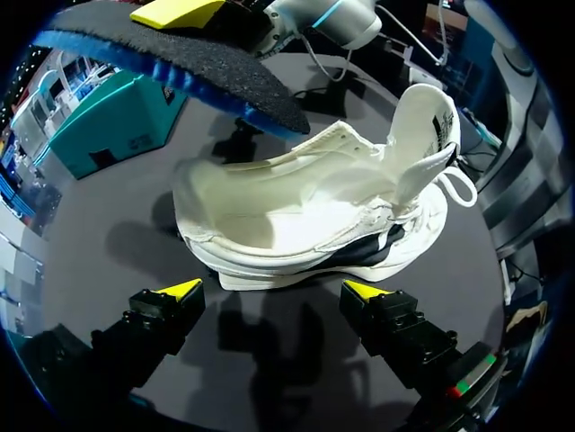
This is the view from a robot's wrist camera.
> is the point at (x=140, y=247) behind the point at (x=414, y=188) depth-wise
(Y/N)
Y
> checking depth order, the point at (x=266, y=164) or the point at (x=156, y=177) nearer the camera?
I'd say the point at (x=266, y=164).
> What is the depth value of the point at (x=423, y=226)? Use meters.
0.152 m or so.
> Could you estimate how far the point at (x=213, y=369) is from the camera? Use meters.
That's 0.133 m.
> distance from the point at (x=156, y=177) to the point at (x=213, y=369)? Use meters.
My estimate is 0.270 m.
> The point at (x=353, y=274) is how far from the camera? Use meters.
0.184 m, roughly.
